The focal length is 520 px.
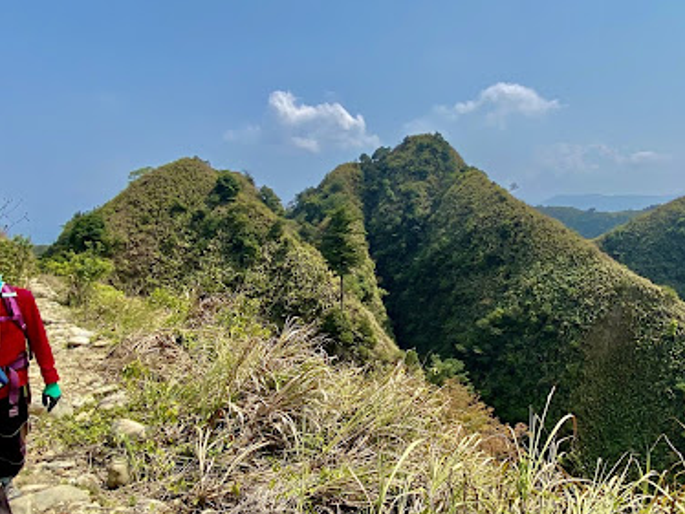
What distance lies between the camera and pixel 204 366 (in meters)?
3.99

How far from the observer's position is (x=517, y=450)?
2835 mm

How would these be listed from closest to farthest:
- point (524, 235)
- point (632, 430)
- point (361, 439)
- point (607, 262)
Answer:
point (361, 439) → point (632, 430) → point (607, 262) → point (524, 235)

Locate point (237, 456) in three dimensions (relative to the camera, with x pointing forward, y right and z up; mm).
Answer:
(3042, -554, -1096)

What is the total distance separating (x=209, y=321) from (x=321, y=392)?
1.96 metres

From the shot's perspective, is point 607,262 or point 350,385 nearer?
point 350,385

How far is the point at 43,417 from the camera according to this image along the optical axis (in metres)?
3.81

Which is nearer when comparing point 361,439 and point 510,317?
point 361,439

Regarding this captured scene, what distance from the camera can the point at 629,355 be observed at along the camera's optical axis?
3290 centimetres

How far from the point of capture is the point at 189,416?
11.6ft

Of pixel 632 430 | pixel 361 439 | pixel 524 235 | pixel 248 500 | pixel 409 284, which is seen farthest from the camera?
pixel 409 284

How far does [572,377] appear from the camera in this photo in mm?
34403

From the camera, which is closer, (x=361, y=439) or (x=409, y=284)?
(x=361, y=439)

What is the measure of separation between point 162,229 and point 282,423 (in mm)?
39005

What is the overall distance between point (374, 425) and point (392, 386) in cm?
45

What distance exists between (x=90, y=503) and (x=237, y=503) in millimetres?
749

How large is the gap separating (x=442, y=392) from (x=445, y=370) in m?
27.7

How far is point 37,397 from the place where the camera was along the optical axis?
435 centimetres

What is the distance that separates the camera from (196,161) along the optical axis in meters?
50.6

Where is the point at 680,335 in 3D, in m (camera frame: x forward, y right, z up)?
(31.17, 21.67, -5.07)

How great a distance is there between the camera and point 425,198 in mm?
75547

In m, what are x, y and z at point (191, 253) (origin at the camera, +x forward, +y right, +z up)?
(38.33, -10.25, 0.32)

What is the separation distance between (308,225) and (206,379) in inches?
2484
